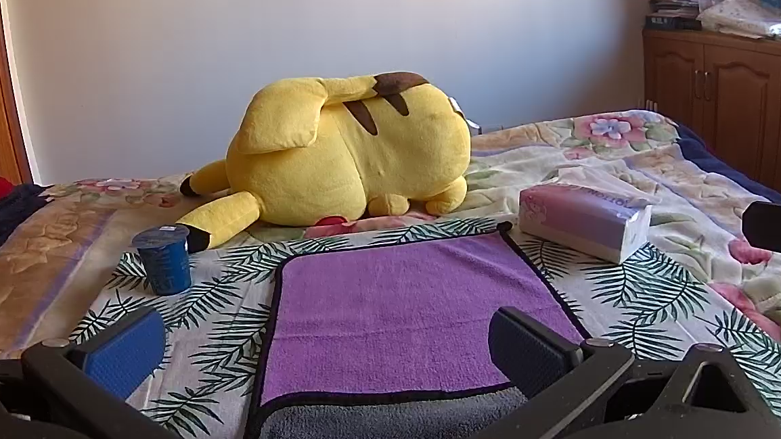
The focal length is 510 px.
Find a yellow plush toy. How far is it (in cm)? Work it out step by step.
Pixel: (346, 159)
Opposite edges: (314, 77), (334, 220)
Span in pixels = √((334 − 314)² + (220 − 77)²) = 144 px
Real span ≈ 22.1 cm
Distance from the camera = focal length × real span / span in pixels = 510 × 22.1 / 144 = 78.3 cm
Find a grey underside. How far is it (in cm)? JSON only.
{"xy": [380, 423], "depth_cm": 31.7}
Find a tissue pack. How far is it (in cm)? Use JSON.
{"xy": [587, 220], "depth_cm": 52.8}
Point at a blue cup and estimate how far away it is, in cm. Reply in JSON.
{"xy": [167, 261], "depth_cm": 54.3}
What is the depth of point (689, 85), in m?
1.44
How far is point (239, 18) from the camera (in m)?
1.67
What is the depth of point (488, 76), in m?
1.75
